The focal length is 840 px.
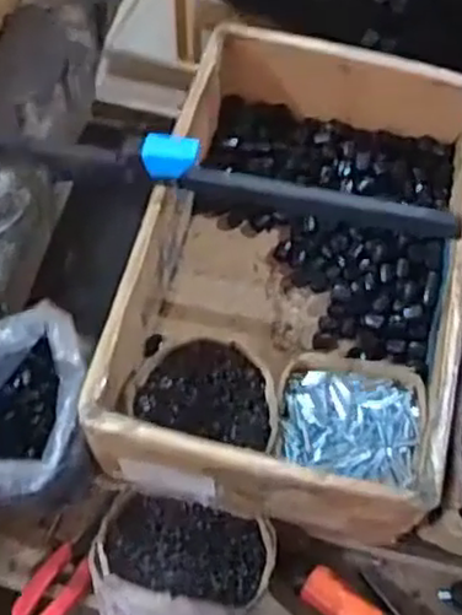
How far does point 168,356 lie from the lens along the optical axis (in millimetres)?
941

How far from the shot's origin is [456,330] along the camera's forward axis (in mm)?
847

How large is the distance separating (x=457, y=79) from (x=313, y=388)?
404 mm

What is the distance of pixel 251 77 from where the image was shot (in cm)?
108.3

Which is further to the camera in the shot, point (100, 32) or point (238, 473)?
point (100, 32)

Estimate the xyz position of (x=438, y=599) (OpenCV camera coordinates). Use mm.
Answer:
(225, 315, 931)

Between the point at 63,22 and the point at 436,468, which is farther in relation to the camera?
the point at 63,22

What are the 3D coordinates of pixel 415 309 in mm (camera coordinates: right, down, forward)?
(218, 3, 985)

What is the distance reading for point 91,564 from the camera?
2.833 ft

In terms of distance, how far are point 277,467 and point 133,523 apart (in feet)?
0.67

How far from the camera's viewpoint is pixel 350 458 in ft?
2.89

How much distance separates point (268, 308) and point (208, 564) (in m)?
0.30

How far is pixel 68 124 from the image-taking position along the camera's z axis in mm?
966

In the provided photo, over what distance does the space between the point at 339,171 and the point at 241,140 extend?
0.440 feet

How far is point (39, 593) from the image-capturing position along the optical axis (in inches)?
35.61

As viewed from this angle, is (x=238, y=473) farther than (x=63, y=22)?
No

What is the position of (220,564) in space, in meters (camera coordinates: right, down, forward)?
(-0.010, 0.261, 0.888)

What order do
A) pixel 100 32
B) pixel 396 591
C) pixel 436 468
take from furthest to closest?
pixel 100 32 → pixel 396 591 → pixel 436 468

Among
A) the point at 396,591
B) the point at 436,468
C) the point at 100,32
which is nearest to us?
the point at 436,468

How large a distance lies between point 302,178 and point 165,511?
0.43m

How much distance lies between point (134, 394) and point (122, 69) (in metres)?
0.61

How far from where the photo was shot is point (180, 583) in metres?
0.87

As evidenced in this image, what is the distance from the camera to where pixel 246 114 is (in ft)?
3.62
